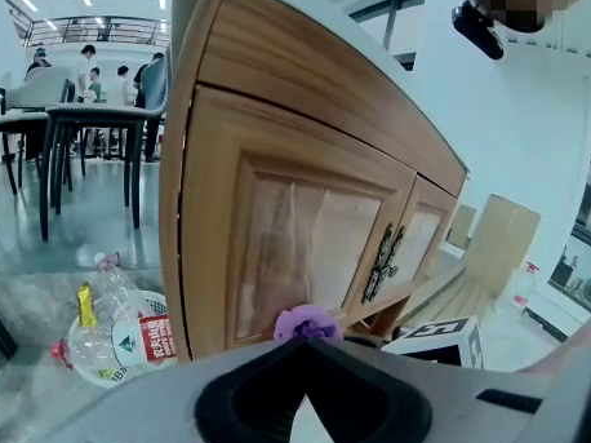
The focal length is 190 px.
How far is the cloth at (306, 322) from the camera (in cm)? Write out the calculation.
Physical size ≈ 7.3 cm
Opposite edges: (275, 325), (336, 321)
Apparent size = √((336 − 275)² + (325 − 321)²) = 61 px
Depth = focal length × physical size / apparent size = 190 × 7.3 / 61 = 22.7 cm
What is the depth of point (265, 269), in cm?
18.4
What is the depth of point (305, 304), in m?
0.245
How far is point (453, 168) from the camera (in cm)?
32.1
